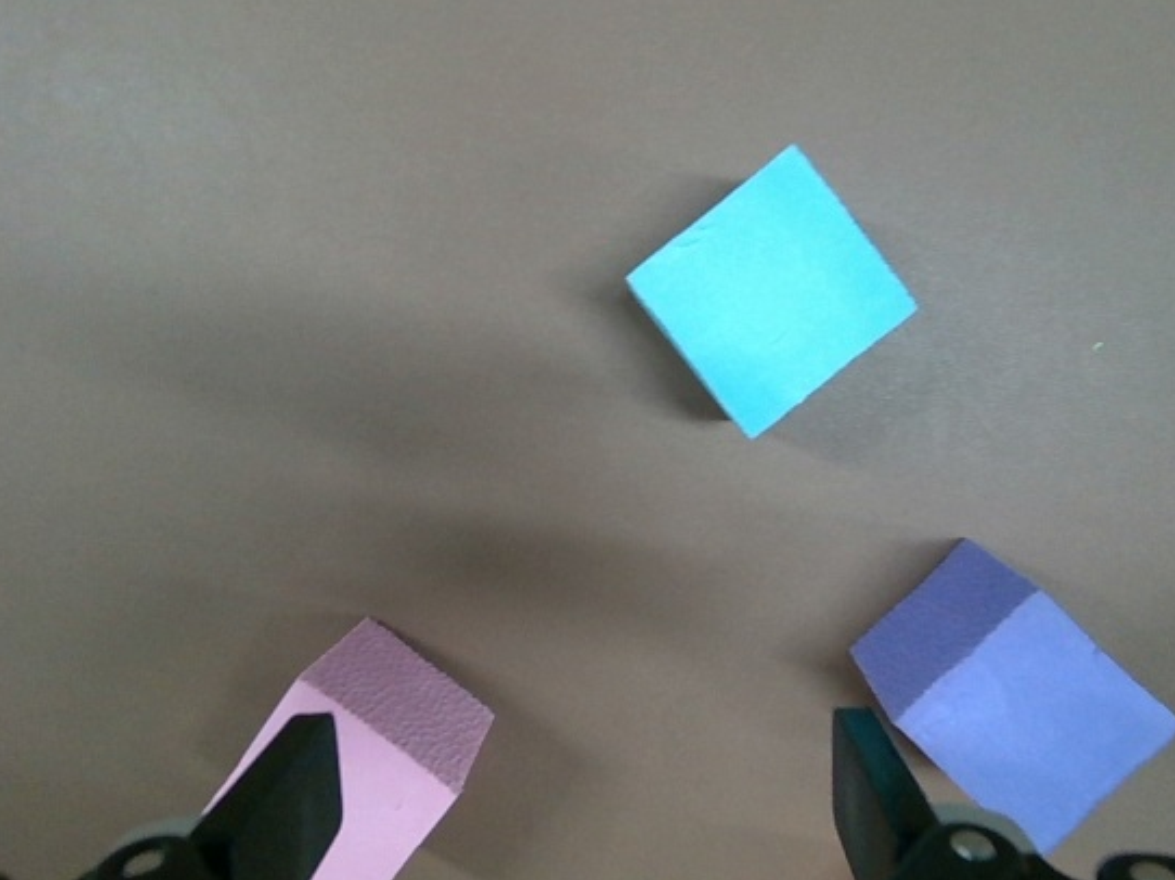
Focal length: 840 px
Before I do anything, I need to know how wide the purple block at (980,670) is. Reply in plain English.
The real-world width of the purple block at (980,670) is close to 5.7 cm.
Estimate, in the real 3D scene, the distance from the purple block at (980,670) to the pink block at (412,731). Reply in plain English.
Taking depth into account, the purple block at (980,670) and the pink block at (412,731) are 17.4 cm apart.
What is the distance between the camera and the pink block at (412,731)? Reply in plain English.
Measured from the camera, the pink block at (412,731) is 26.3 cm away.
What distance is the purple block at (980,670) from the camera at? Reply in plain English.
The purple block at (980,670) sits 24.3 cm from the camera.
